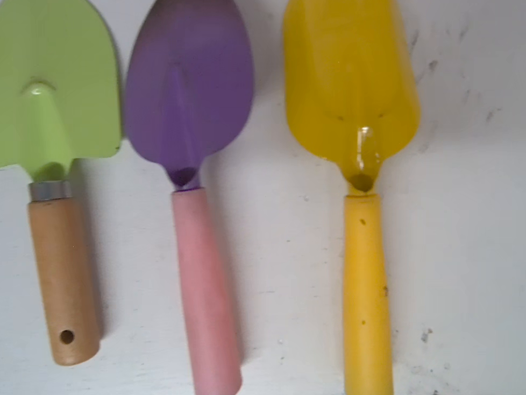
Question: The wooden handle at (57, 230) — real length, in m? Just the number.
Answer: 0.078

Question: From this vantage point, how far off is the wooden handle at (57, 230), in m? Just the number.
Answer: 0.178

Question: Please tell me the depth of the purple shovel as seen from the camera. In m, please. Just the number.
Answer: 0.170

